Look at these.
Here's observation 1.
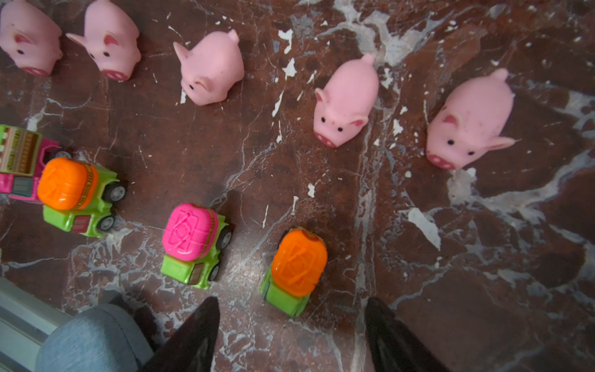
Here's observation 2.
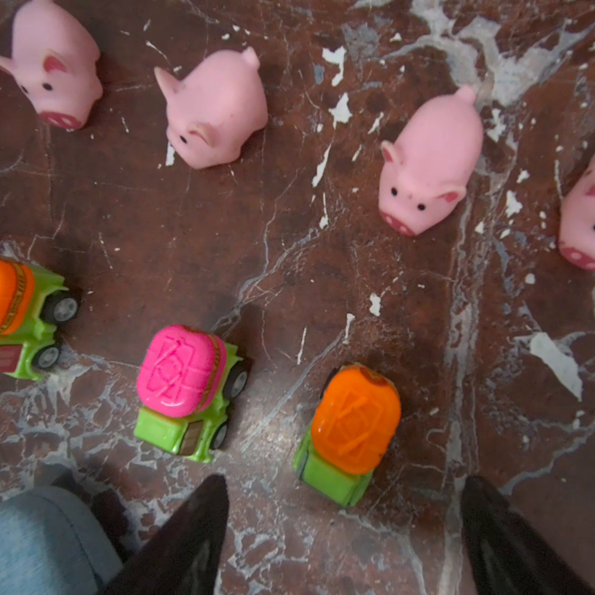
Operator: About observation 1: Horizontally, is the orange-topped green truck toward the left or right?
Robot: Left
